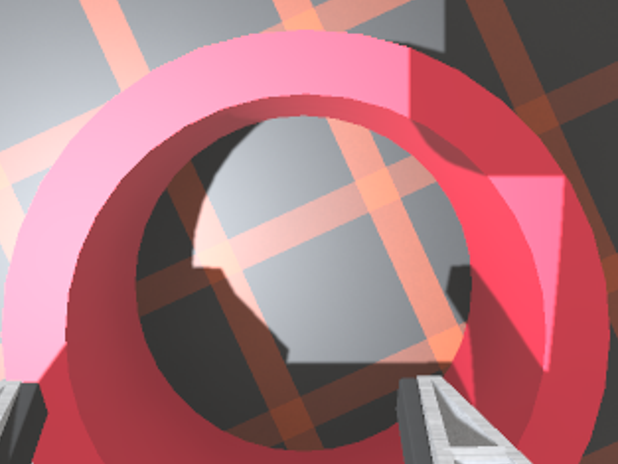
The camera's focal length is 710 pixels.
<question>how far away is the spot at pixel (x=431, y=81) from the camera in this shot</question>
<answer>The spot at pixel (x=431, y=81) sits about 11.0 centimeters away.</answer>
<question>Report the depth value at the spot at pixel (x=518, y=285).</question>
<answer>Its depth is about 12.6 centimeters.</answer>
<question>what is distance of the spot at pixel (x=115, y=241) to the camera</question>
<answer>About 13.5 centimeters from the camera.</answer>
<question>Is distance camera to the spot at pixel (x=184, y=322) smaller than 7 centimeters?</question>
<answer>Nope</answer>
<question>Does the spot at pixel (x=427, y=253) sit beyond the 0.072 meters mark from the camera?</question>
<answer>Yep</answer>
